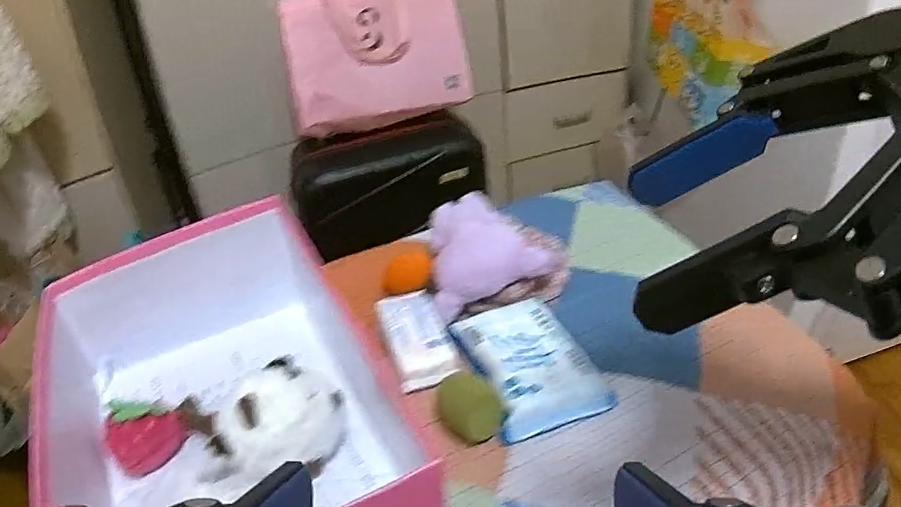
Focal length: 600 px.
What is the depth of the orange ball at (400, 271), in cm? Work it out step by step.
True span ≈ 4.1 cm
Endpoints: (383, 275), (431, 266)
Span in the image = √((431 - 383)² + (275 - 266)²) = 49 px
Depth = focal length · true span / span in the image = 600 · 4.1 / 49 = 50.2 cm
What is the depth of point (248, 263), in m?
0.456
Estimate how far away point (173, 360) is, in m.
0.460
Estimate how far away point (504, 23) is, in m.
1.116
